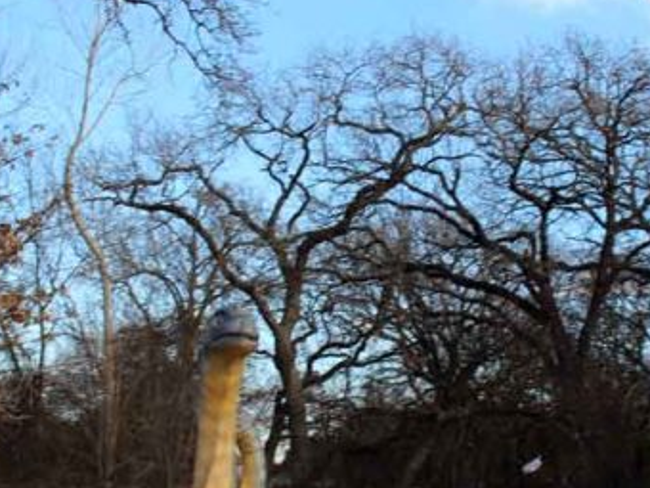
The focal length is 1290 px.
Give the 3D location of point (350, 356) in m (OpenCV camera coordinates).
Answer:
(0.38, 1.66, 18.93)

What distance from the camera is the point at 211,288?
59.7ft

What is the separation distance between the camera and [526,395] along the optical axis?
17.2 meters

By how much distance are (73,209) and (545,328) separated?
21.2 feet

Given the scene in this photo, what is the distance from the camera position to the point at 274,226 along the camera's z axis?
61.3ft

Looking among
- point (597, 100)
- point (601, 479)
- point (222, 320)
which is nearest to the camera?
point (222, 320)

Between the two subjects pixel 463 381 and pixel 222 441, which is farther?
pixel 463 381

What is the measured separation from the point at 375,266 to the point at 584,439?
430 cm

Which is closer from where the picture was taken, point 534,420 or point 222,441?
point 222,441

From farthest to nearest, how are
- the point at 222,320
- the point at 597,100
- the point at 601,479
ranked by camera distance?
the point at 597,100 > the point at 601,479 > the point at 222,320

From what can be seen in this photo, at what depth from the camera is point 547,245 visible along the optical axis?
17703 mm

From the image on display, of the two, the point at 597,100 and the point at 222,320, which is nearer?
the point at 222,320

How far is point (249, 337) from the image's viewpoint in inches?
187

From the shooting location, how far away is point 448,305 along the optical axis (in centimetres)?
1815

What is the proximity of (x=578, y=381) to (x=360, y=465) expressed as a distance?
3674mm

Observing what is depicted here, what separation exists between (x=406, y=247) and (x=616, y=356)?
12.2 ft

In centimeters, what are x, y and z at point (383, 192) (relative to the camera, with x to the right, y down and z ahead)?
(84, -74, 1842)

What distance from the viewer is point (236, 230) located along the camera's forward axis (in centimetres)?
1907

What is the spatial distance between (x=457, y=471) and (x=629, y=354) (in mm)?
2852

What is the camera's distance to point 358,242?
18.9 m

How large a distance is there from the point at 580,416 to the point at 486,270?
3338mm

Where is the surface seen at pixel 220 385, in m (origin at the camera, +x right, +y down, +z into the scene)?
(-0.40, 0.54, 4.90)

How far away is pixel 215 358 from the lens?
4847 mm
